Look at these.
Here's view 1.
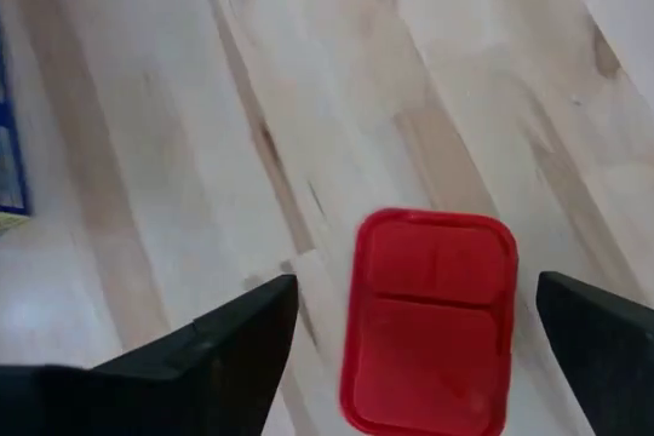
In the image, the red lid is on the right.
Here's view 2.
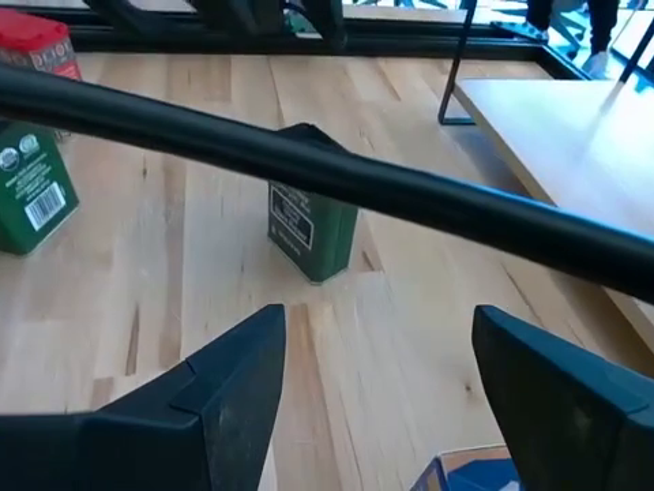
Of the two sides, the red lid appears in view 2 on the left.
